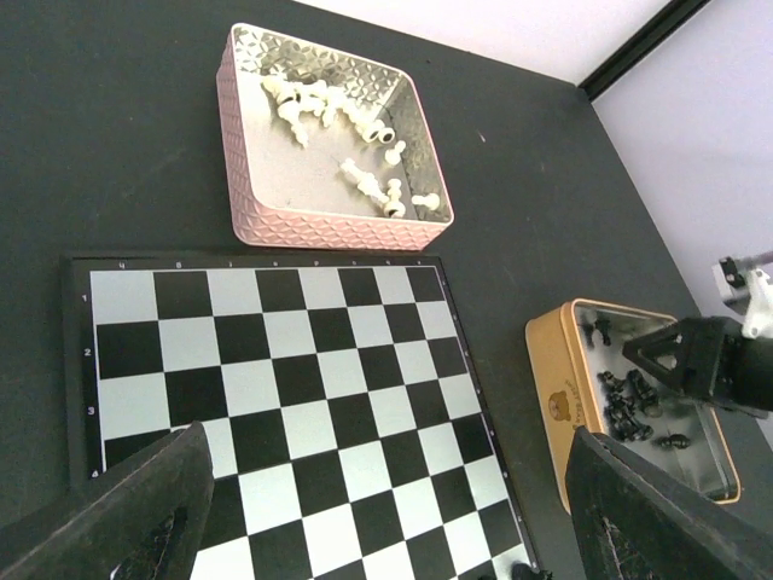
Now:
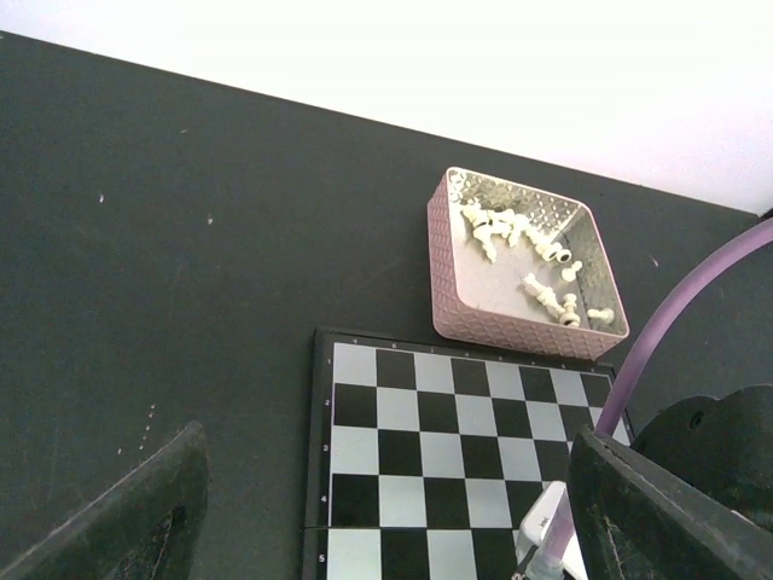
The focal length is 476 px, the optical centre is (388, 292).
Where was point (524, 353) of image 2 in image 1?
[345, 252]
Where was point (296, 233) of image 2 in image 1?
[16, 121]
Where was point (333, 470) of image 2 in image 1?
[106, 436]
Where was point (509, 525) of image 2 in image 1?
[333, 445]
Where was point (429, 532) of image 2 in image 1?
[241, 477]
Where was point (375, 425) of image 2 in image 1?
[160, 369]
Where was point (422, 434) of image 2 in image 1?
[224, 367]
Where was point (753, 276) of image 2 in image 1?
[568, 147]
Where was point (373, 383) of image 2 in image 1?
[153, 316]
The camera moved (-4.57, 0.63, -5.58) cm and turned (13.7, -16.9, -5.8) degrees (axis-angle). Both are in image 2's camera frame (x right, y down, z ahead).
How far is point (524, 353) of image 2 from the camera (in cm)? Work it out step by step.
Same point in image 1: (345, 252)
Lens distortion: small
Without the rotation = (345, 252) rotated by (-13.7, 16.9, 5.8) degrees = (486, 371)
Shift in x = 486 - 524 = -38 px
Pixels from centre = 486 - 388 = 98 px
Depth = (focal length * move right - pixels from centre * move ahead) / shift = (476 * (-4.57) - 98 * (-5.58)) / (-38) = (-2175.32 - (-546.84)) / (-38) = -1628.48 / (-38) = 42.9 cm
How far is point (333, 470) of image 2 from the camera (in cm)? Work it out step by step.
Same point in image 1: (106, 436)
Lens distortion: small
Without the rotation = (106, 436) rotated by (-13.7, 16.9, 5.8) degrees = (237, 522)
Shift in x = 237 - 333 = -96 px
Pixels from centre = 237 - 388 = -151 px
Depth = (focal length * move right - pixels from centre * move ahead) / shift = (476 * (-4.57) - (-151) * (-5.58)) / (-96) = (-2175.32 - 842.58) / (-96) = -3017.9 / (-96) = 31.4 cm
